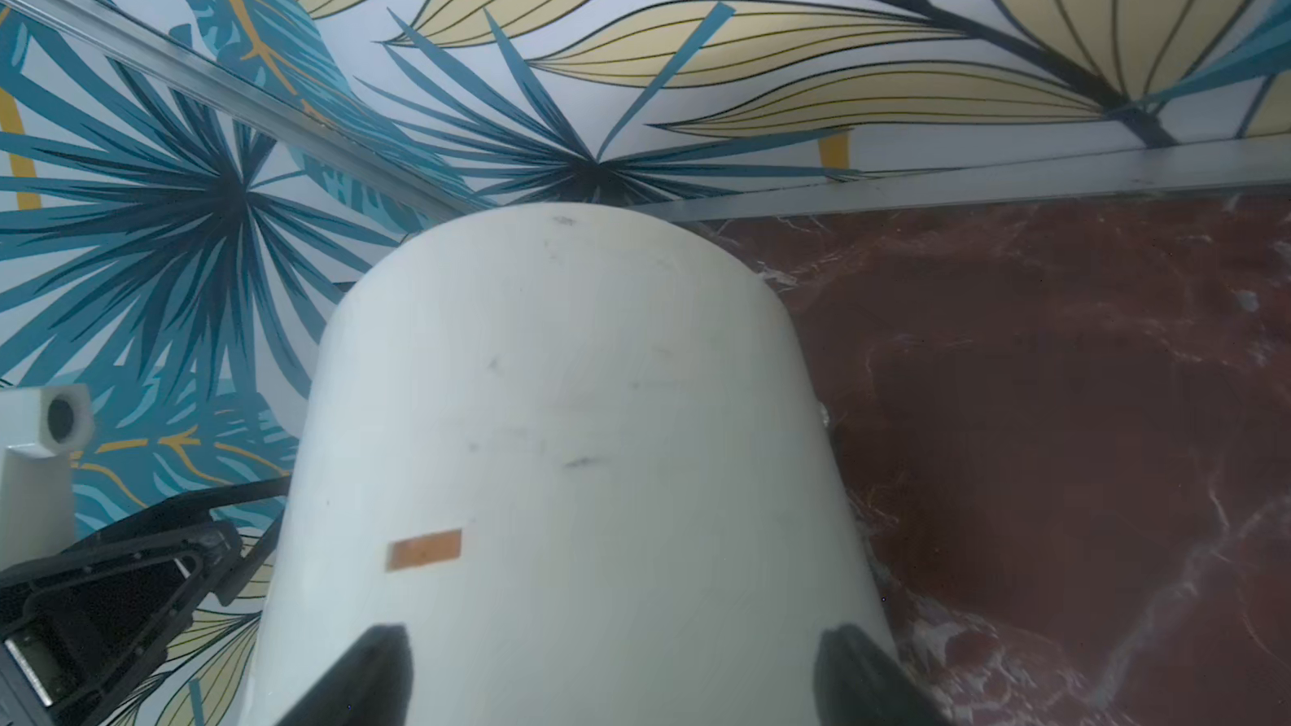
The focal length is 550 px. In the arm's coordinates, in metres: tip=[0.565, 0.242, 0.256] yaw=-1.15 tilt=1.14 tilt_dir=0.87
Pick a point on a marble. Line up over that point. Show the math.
Marble: at (1106, 382)
Spot straight below the gripper: (971, 663)
Offset right in the picture ≈ 0.082 m
Offset up in the picture ≈ 0.102 m
Picture right, in the arm's axes = (cos(yaw), sin(yaw)) = (cos(-1.15), sin(-1.15)) = (0.408, -0.913)
Picture up, in the arm's axes = (-sin(yaw), cos(yaw)) = (0.913, 0.408)
Move = offset right × picture right + offset up × picture up = 0.082 × (0.408, -0.913) + 0.102 × (0.913, 0.408) = (0.127, -0.033) m
New position = tip + move = (0.565, 0.242) + (0.127, -0.033) = (0.692, 0.209) m
Length of the move = √(0.127² + (-0.033)²) = 0.131 m
Lined up already (within 0.02 m)? 0.131 ≥ 0.02, so no
